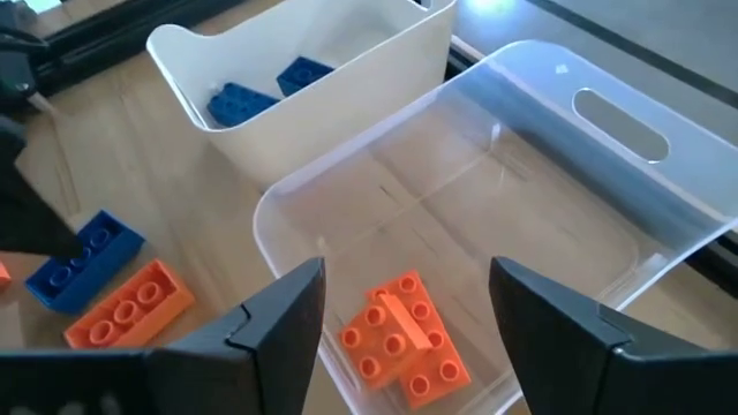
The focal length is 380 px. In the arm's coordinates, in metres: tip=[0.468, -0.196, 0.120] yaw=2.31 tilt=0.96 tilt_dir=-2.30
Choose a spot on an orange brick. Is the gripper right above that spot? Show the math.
Orange brick: pixel (436, 375)
Spot straight below the gripper: (424, 347)
Offset right in the picture ≈ 0.005 m
Offset up in the picture ≈ -0.011 m
Picture right, in the arm's axes = (cos(yaw), sin(yaw)) = (cos(2.31), sin(2.31)) = (-0.674, 0.739)
Picture up, in the arm's axes = (-sin(yaw), cos(yaw)) = (-0.739, -0.674)
Move = offset right × picture right + offset up × picture up = 0.005 × (-0.674, 0.739) + (-0.011) × (-0.739, -0.674) = (0.005, 0.011) m
New position = tip + move = (0.468, -0.196) + (0.005, 0.011) = (0.473, -0.185) m
Distance to move = √(0.005² + 0.011²) = 0.012 m
Lined up (within 0.02 m)? 0.012 < 0.02, so yes
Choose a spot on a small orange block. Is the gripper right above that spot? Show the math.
Small orange block: pixel (123, 322)
Spot straight below the gripper: (424, 347)
Offset right in the picture ≈ -0.178 m
Offset up in the picture ≈ 0.020 m
Picture right, in the arm's axes = (cos(yaw), sin(yaw)) = (cos(2.31), sin(2.31)) = (-0.674, 0.739)
Picture up, in the arm's axes = (-sin(yaw), cos(yaw)) = (-0.739, -0.674)
Move = offset right × picture right + offset up × picture up = -0.178 × (-0.674, 0.739) + 0.020 × (-0.739, -0.674) = (0.105, -0.145) m
New position = tip + move = (0.468, -0.196) + (0.105, -0.145) = (0.573, -0.341) m
Distance to move = √(0.105² + (-0.145)²) = 0.179 m
Lined up (within 0.02 m)? 0.179 ≥ 0.02, so no
